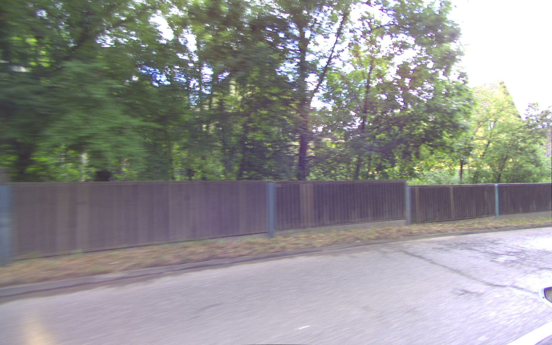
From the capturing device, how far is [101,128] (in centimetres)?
454

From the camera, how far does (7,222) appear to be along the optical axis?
3716mm

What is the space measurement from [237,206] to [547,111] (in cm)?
1651

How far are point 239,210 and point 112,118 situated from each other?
2670mm

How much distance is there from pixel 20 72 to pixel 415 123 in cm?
1118

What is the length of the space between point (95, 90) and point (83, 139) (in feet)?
3.78

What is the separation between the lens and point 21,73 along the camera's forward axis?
4.98 metres

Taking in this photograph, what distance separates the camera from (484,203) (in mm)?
8967

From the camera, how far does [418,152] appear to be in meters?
10.8

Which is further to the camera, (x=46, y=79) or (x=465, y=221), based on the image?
(x=465, y=221)

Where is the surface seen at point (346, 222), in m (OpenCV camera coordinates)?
(1.60, 1.07, 6.61)

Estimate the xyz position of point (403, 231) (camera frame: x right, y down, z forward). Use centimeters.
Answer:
(307, 133, 692)

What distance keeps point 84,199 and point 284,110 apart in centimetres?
495

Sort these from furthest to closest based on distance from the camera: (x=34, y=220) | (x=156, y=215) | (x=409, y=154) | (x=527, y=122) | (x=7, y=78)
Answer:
(x=527, y=122), (x=409, y=154), (x=7, y=78), (x=156, y=215), (x=34, y=220)

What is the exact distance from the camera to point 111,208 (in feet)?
14.2

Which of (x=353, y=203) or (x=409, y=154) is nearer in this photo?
(x=353, y=203)

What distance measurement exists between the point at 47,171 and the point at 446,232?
30.5 feet

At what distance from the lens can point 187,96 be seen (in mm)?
5949

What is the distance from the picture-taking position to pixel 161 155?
6.70 m

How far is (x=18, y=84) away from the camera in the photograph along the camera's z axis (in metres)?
4.71

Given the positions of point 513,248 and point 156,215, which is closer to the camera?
point 156,215

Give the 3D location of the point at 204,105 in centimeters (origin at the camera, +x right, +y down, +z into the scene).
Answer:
(-160, -143, 613)

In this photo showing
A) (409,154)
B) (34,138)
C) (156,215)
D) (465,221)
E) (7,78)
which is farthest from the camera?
(409,154)
